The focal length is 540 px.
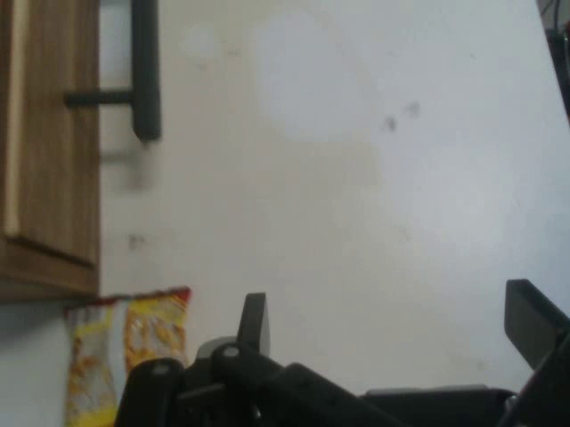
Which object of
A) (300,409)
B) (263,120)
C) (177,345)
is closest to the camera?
(300,409)

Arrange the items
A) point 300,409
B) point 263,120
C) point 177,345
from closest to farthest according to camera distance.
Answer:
point 300,409, point 177,345, point 263,120

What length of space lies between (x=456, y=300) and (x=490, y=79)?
0.542 ft

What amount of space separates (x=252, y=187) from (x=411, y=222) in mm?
115

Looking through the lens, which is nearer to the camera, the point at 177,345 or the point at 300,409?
the point at 300,409

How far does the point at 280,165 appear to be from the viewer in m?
0.39

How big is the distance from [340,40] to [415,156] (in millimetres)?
106

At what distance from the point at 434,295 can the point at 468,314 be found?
0.03 m

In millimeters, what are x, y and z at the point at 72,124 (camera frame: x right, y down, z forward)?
(-135, -56, 344)

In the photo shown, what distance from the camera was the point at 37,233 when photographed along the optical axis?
282mm

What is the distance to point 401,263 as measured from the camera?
1.215ft

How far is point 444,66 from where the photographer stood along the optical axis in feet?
1.32

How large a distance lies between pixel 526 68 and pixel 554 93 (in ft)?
0.09

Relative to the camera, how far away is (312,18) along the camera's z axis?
1.354 ft

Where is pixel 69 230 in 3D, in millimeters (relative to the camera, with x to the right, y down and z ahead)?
(-129, 11, 323)

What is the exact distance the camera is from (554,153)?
387mm

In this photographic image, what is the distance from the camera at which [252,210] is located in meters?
0.38

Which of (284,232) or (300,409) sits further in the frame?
(284,232)

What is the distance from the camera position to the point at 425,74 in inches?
15.82

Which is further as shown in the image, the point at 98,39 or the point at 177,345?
the point at 98,39

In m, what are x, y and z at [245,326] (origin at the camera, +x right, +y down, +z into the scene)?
(-0.011, 0.031, 0.149)

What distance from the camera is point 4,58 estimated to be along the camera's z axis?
10.88 inches

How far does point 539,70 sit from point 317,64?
0.535 feet
